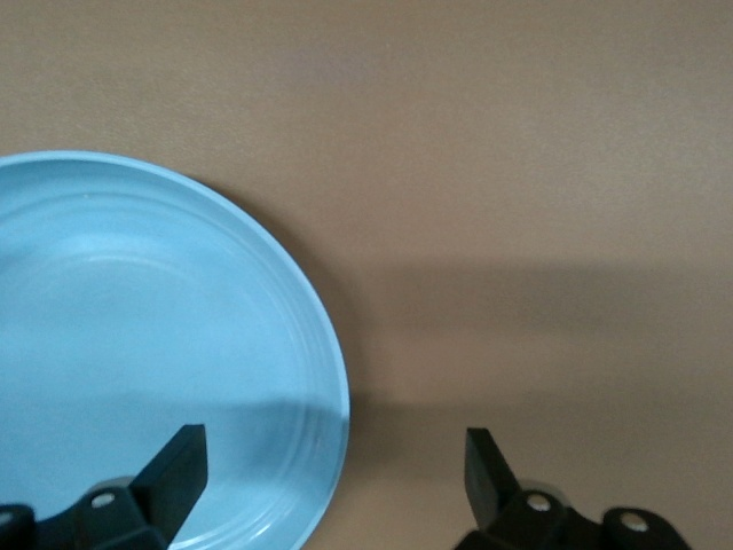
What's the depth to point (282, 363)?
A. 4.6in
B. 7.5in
B.

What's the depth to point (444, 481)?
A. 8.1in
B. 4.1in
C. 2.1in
A.

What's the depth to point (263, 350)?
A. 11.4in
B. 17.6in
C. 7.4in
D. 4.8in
C.

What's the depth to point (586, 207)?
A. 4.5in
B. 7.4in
B.

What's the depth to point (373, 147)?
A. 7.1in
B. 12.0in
A.

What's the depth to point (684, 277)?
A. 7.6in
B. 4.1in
A.

